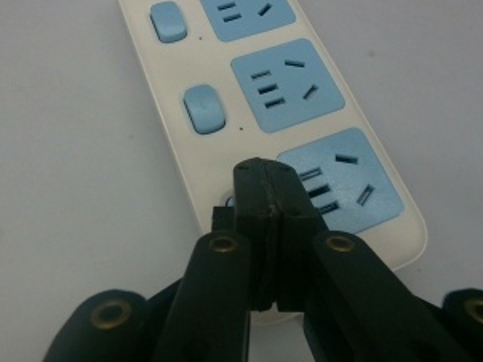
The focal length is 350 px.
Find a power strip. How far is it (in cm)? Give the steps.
Location: (255, 100)
Edges: (179, 167), (340, 74)
Span in the image = sqrt((340 - 179)^2 + (167 - 74)^2) = 186 px
Real span: about 7.1 cm
Depth = focal length * real span / span in the image = 350 * 7.1 / 186 = 13.4 cm
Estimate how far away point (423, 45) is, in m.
0.18
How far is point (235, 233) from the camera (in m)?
0.07
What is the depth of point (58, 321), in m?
0.12
